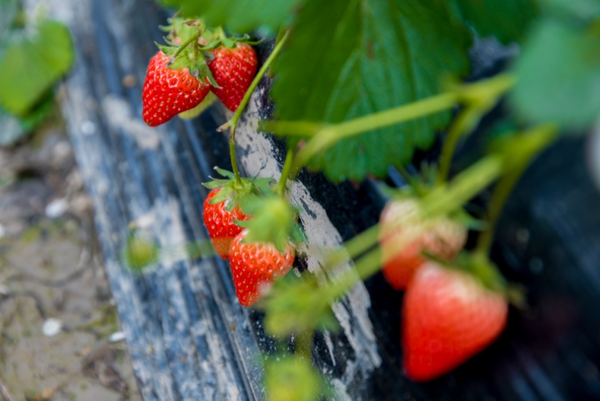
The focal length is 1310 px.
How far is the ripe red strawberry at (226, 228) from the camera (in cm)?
56.8
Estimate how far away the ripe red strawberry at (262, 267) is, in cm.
54.9
